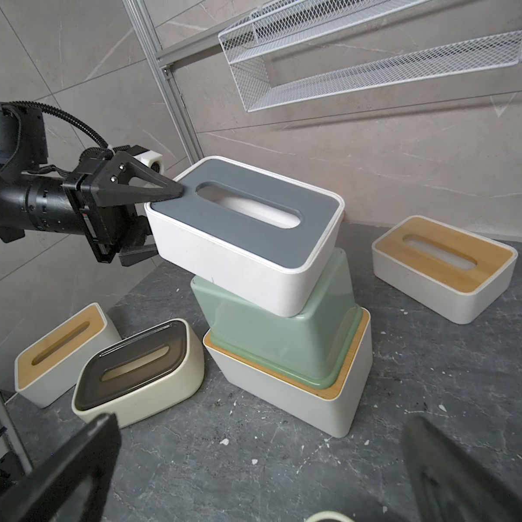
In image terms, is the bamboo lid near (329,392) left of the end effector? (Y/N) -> N
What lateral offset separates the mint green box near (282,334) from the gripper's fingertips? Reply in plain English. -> Measured left/right from the fingertips, the mint green box near (282,334) sits 1.6 centimeters right.
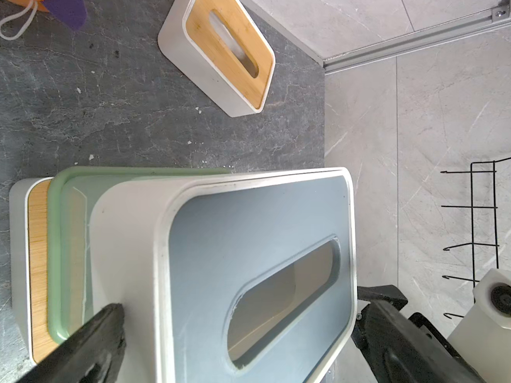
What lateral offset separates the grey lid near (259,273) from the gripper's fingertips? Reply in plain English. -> Measured left/right from the fingertips, the grey lid near (259,273) sits 0.6 centimeters right.
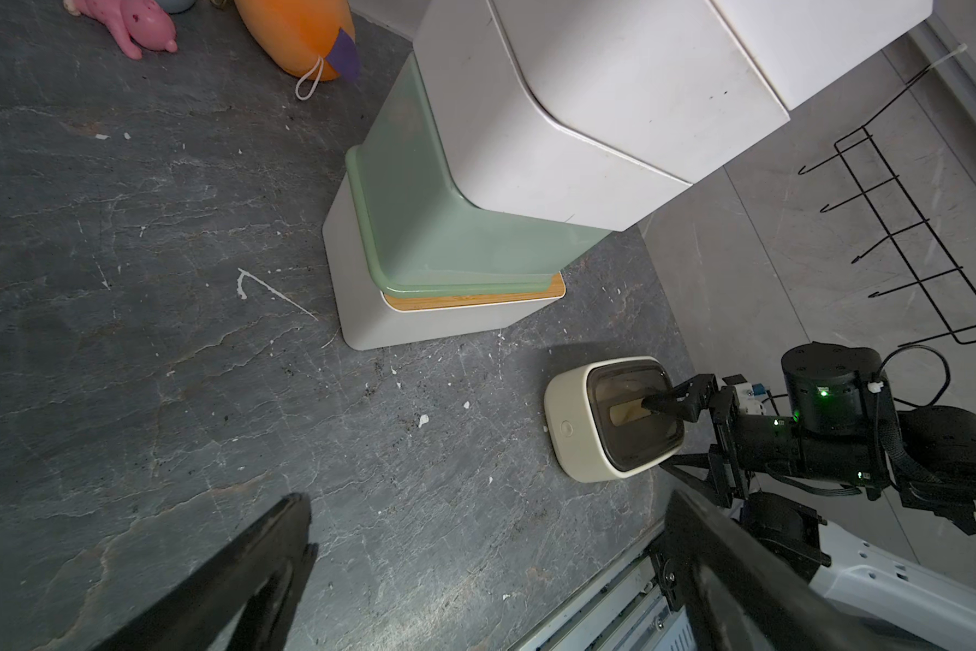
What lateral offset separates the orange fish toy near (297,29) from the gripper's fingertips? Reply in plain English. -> Measured left/right from the fingertips, the orange fish toy near (297,29) sits 17.7 centimeters left.
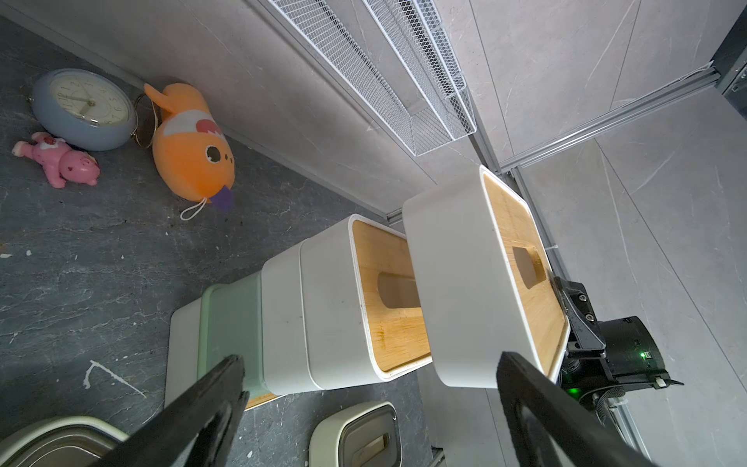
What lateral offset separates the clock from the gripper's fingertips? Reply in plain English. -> Measured left/right from the fingertips, the clock sits 34.1 centimeters left.
